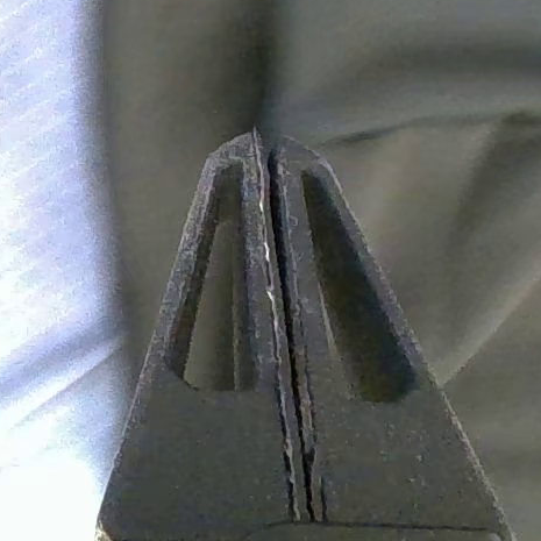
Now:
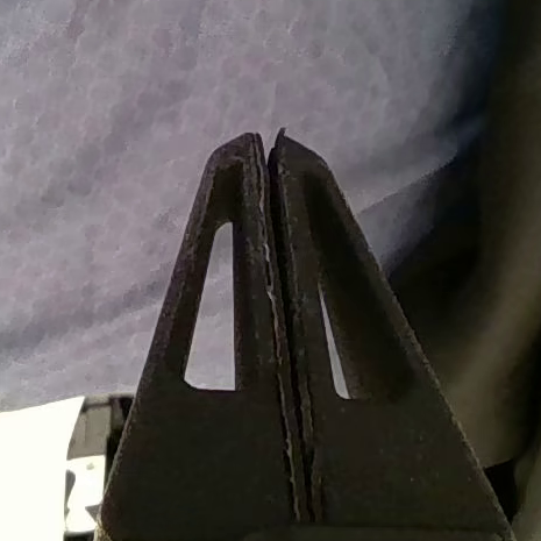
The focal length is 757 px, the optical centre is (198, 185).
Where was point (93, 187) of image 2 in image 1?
out of view
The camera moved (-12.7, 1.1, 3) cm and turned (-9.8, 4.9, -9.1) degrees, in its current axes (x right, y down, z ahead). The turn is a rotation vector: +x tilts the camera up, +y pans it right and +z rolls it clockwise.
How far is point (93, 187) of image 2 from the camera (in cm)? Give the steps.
Same point in image 1: out of view, so can't triangulate
Depth ≈ 20.9 cm
